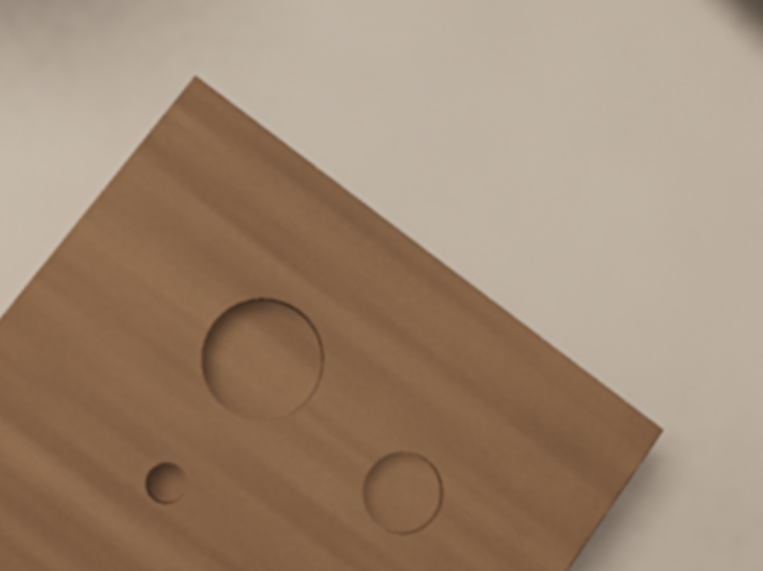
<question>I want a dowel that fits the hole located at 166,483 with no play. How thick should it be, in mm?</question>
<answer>7mm</answer>
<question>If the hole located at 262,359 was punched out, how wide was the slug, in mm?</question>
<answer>21mm</answer>
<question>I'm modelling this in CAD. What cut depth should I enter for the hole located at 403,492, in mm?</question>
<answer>3mm</answer>
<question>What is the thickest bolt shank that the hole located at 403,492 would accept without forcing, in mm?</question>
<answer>14mm</answer>
